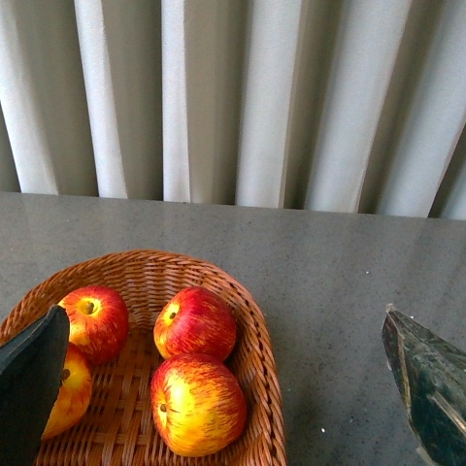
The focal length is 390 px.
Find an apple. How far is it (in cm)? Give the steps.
Position in the image: (199, 408)
Edge pixels: (152, 415), (242, 392)
Size in pixels = sqrt((242 - 152)^2 + (415 - 392)^2) = 93 px
Real size: about 6.7 cm
Distance = focal length * real size / size in pixels = 390 * 6.7 / 93 = 28.1 cm
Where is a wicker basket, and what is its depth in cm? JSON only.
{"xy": [115, 434], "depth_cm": 31.1}
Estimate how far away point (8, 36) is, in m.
0.554
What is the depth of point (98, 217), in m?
0.652
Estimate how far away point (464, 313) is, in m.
0.466
